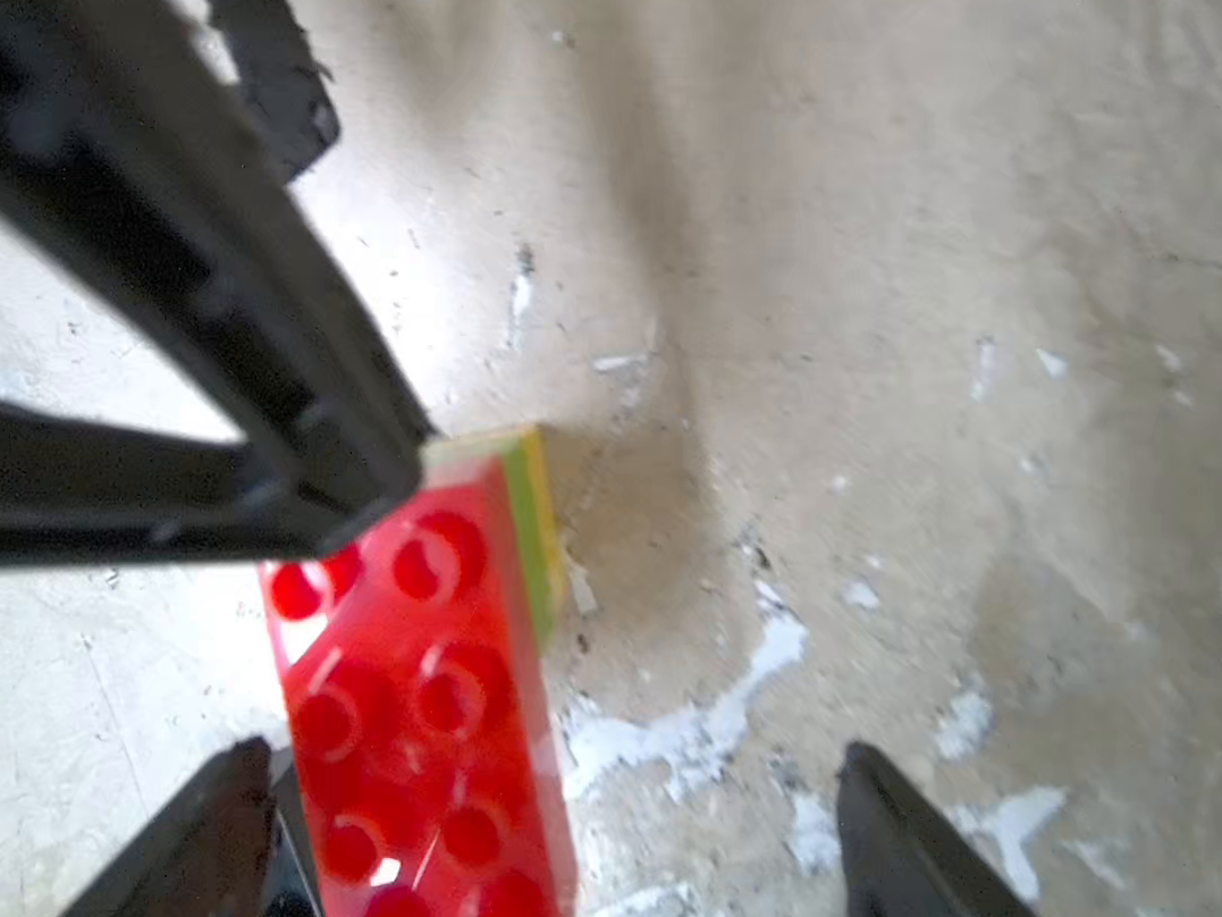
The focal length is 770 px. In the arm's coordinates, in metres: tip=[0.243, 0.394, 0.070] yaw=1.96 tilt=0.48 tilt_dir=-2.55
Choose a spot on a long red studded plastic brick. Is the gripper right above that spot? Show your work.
Long red studded plastic brick: at (403, 634)
Where the gripper would land: (545, 779)
Offset right in the picture ≈ -0.017 m
Offset up in the picture ≈ 0.018 m
Picture right, in the arm's axes = (cos(yaw), sin(yaw)) = (cos(1.96), sin(1.96)) = (-0.379, 0.925)
Picture up, in the arm's axes = (-sin(yaw), cos(yaw)) = (-0.925, -0.379)
Move = offset right × picture right + offset up × picture up = -0.017 × (-0.379, 0.925) + 0.018 × (-0.925, -0.379) = (-0.010, -0.023) m
Goal = tip + move = (0.243, 0.394) + (-0.010, -0.023) = (0.233, 0.371) m
Distance to move = √((-0.010)² + (-0.023)²) = 0.025 m
Lined up (within 0.02 m)? 0.025 ≥ 0.02, so no
